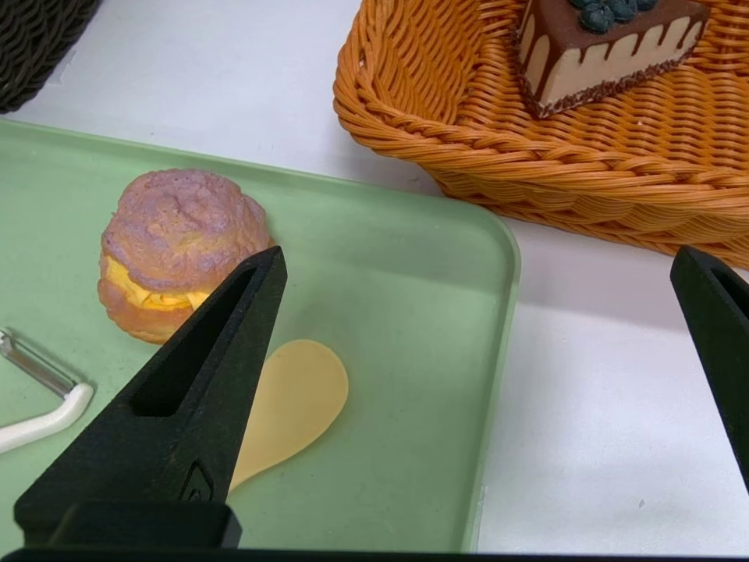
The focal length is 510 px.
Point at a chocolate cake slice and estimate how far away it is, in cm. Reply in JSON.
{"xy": [597, 44], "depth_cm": 24.0}
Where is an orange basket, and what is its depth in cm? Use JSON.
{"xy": [604, 176], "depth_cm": 17.0}
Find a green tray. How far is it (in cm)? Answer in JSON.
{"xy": [402, 260], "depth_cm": 25.8}
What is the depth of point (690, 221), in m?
0.21
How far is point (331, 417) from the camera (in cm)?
21.6
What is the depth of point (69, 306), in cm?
24.9
